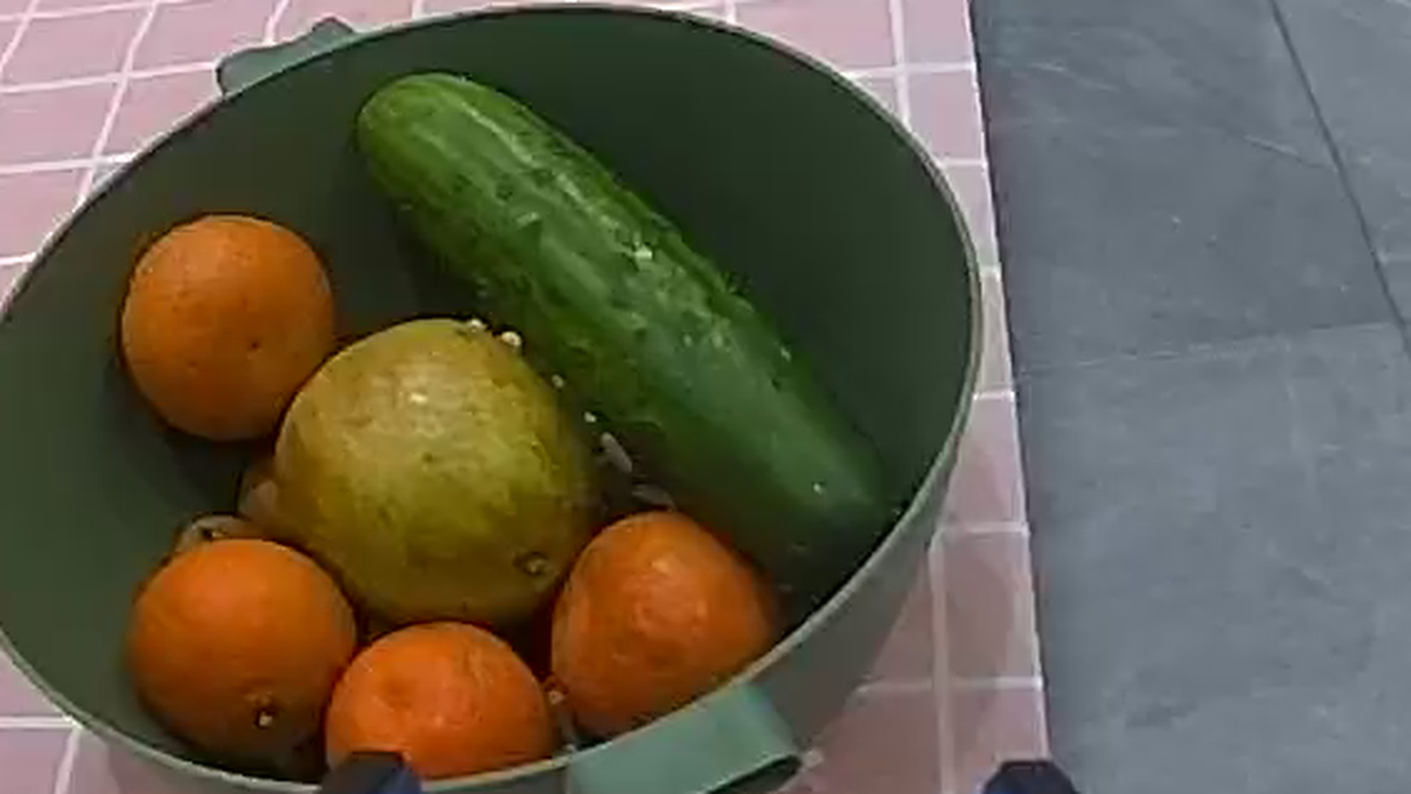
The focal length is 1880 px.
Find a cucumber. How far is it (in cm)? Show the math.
Position in the image: (515, 213)
Endpoints: (562, 384), (695, 248)
Size in pixels = √((695 − 562)² + (384 − 248)²) = 190 px
Actual size ≈ 3.7 cm
Distance from the camera = focal length × actual size / size in pixels = 1880 × 3.7 / 190 = 36.6 cm
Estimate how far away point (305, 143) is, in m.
0.41
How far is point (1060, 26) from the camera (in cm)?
116.0
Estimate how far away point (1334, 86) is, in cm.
108.5
